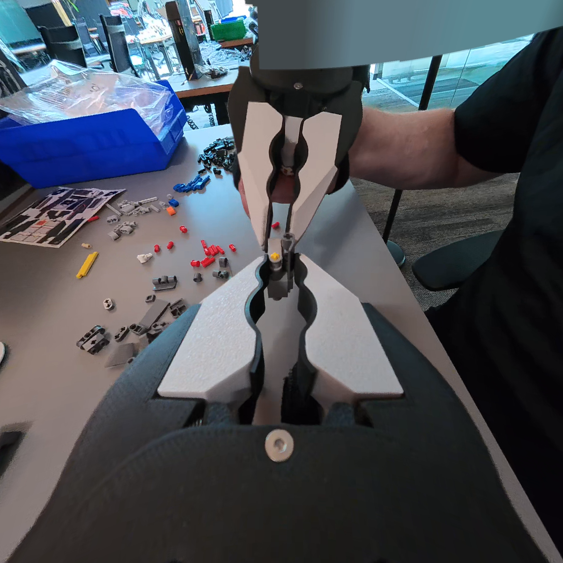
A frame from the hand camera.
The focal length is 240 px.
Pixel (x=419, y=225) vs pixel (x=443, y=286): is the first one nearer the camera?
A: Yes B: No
B
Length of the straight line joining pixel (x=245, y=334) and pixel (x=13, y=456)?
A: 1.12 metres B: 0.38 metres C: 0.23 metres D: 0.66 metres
C
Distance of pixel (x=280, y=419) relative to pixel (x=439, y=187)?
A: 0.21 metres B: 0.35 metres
B
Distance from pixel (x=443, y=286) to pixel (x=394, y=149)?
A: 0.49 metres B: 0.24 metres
B
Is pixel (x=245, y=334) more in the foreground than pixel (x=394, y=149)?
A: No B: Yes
B
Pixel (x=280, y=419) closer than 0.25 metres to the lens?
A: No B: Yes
B
